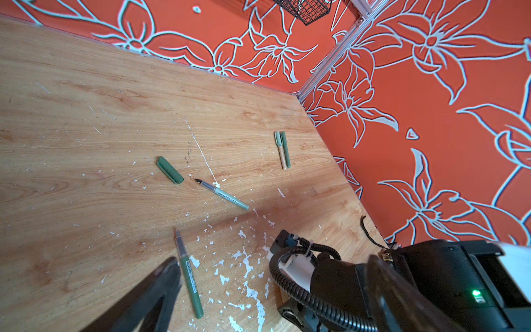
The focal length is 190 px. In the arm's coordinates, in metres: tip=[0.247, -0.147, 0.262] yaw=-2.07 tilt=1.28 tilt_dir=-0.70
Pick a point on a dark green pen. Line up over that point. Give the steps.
Dark green pen: pixel (185, 262)
Going straight down, the gripper lands at: (166, 315)
Error right in the picture: about 0.004 m
Error up in the picture: about 0.059 m
Picture right, in the arm's axes = (cos(yaw), sin(yaw)) = (cos(-2.07), sin(-2.07)) = (-0.479, -0.878)
Picture up, in the arm's axes = (-sin(yaw), cos(yaw)) = (0.878, -0.479)
Move = error right * picture right + error up * picture up = 0.004 * (-0.479, -0.878) + 0.059 * (0.878, -0.479) = (0.050, -0.032) m
Goal = tip + move = (0.247, -0.147) + (0.050, -0.032) = (0.297, -0.179) m
Distance to move = sqrt(0.050^2 + (-0.032)^2) = 0.059 m
Lined up before the move (within 0.02 m)? 0.059 >= 0.02, so no
